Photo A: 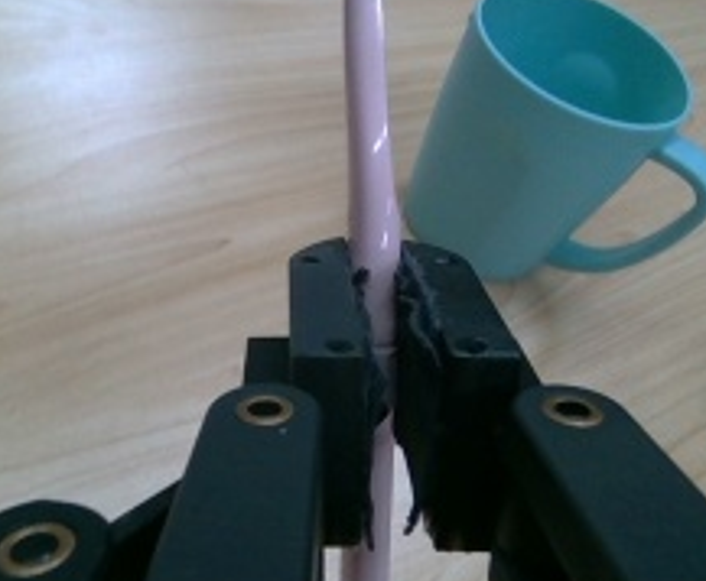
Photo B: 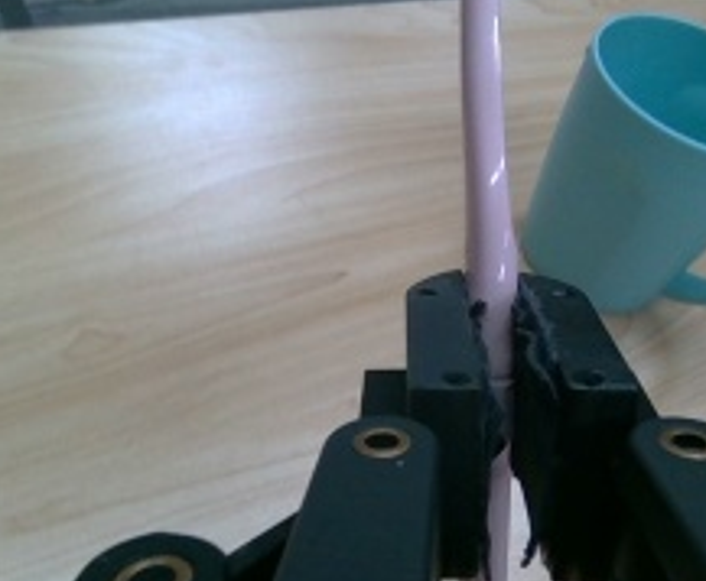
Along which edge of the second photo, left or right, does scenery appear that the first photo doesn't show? Left
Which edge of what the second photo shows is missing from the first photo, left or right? Left
